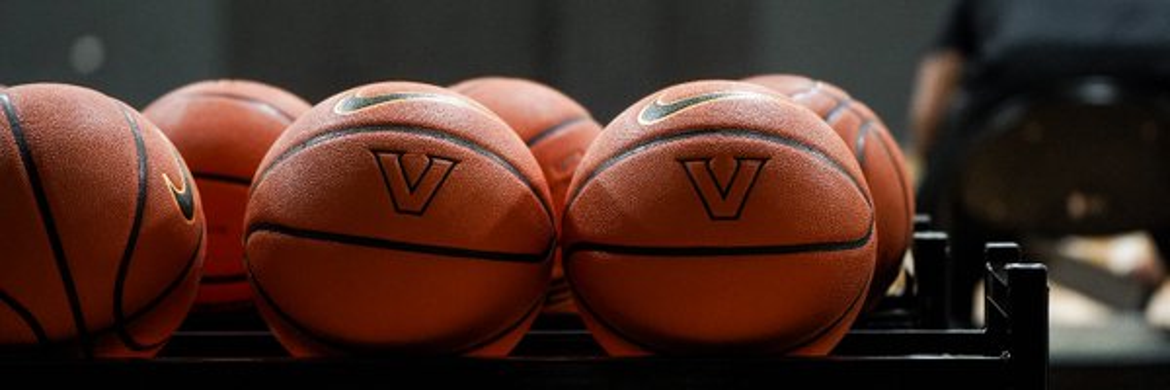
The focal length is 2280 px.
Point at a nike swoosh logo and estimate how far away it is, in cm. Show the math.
Pixel: (394, 98)
Opposite edges: (334, 106), (484, 108)
Span in pixels = √((484 - 334)² + (108 - 106)²) = 150 px
Physical span ≈ 12.0 cm
Depth = focal length · physical span / span in pixels = 2280 · 12.0 / 150 = 182.4 cm
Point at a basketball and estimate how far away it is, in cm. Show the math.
Pixel: (400, 227)
Opposite edges: (248, 227), (556, 231)
Span in pixels = √((556 - 248)² + (231 - 227)²) = 308 px
Physical span ≈ 23.7 cm
Depth = focal length · physical span / span in pixels = 2280 · 23.7 / 308 = 175.4 cm
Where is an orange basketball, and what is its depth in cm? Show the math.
Pixel: (720, 225)
Opposite edges: (564, 221), (872, 229)
Span in pixels = √((872 - 564)² + (229 - 221)²) = 308 px
Physical span ≈ 23.7 cm
Depth = focal length · physical span / span in pixels = 2280 · 23.7 / 308 = 175.4 cm
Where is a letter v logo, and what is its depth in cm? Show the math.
Pixel: (724, 184)
Opposite edges: (691, 184), (755, 180)
Span in pixels = √((755 - 691)² + (184 - 180)²) = 64 px
Physical span ≈ 4.9 cm
Depth = focal length · physical span / span in pixels = 2280 · 4.9 / 64 = 174.6 cm
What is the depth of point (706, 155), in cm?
175.1
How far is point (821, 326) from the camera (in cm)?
178.2
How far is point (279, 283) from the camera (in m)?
1.767
